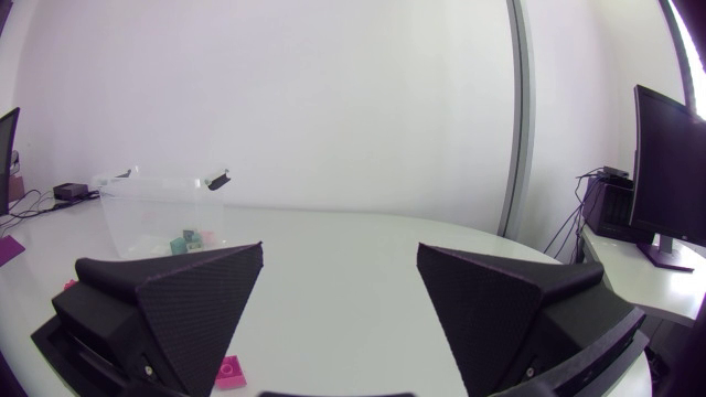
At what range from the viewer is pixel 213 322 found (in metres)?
0.07

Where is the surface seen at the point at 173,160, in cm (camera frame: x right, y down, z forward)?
(-60.4, -9.1, 74.7)

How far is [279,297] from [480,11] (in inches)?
43.98

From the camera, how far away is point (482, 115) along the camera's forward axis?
783 mm

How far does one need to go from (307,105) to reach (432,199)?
525mm

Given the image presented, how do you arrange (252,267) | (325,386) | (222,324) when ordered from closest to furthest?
1. (222,324)
2. (252,267)
3. (325,386)

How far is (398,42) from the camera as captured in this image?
28.17 inches

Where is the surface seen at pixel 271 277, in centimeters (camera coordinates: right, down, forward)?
(-12.7, 16.4, 41.6)

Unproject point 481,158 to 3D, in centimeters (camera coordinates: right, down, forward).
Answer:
(50.6, -10.1, 81.7)

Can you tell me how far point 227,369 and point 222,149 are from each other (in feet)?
2.31

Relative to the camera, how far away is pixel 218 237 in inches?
19.05

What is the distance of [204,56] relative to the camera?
2.229 ft

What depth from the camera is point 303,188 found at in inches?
31.49

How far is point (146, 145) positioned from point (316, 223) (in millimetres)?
716

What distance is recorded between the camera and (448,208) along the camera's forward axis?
84.9 cm

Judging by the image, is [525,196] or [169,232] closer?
[169,232]

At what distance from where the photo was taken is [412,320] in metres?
0.32

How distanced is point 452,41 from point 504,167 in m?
0.51

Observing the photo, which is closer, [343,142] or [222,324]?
[222,324]

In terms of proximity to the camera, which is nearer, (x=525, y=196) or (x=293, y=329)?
(x=293, y=329)

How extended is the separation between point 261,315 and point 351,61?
0.72 metres

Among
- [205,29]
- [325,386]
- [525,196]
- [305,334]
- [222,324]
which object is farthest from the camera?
[205,29]

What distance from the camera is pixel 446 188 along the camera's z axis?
32.74 inches
